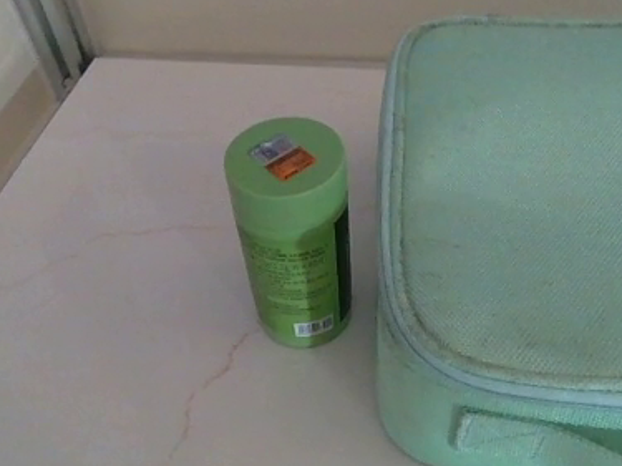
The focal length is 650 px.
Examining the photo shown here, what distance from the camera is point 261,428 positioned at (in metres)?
0.299

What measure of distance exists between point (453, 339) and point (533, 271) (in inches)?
1.76

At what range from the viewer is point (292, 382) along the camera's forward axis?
12.38 inches

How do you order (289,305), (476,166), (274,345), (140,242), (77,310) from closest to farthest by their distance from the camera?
(476,166) → (289,305) → (274,345) → (77,310) → (140,242)

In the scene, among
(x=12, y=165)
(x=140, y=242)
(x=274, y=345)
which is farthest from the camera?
(x=12, y=165)

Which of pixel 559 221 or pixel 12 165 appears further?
pixel 12 165

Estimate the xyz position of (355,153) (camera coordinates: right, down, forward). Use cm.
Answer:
(2.8, -5.0, 42.3)

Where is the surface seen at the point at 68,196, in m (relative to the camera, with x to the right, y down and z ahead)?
(-0.159, -0.024, 0.422)

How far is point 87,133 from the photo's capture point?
46.6 cm

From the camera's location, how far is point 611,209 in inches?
10.23

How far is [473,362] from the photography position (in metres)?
0.213

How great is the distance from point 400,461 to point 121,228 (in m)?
0.220

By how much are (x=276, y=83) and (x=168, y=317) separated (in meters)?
0.213

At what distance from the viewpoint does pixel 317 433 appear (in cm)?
29.5

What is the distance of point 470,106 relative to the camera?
0.304 m

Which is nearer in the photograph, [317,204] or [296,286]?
[317,204]

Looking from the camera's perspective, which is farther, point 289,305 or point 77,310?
point 77,310

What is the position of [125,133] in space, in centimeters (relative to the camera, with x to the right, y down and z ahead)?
(-13.2, -7.0, 46.1)

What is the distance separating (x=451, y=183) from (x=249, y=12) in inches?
11.70

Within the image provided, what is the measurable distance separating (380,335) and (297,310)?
0.061 m

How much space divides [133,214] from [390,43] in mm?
237

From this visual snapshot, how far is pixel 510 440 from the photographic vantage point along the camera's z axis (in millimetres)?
241

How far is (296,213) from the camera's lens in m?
0.257
